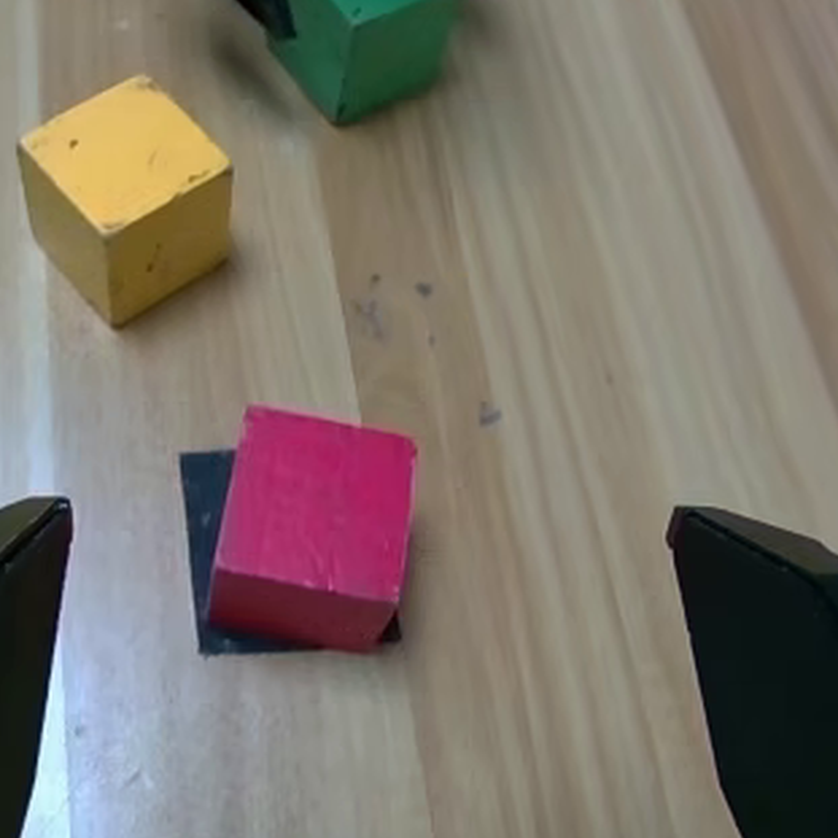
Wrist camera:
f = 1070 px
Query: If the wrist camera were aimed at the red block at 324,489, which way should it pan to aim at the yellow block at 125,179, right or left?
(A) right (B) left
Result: (B) left
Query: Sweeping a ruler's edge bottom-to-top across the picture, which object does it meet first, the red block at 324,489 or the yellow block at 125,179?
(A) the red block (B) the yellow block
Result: (A) the red block
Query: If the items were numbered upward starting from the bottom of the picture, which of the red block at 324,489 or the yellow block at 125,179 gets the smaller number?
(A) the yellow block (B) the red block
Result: (B) the red block
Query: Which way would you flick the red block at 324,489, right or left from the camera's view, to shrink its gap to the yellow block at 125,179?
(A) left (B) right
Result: (A) left
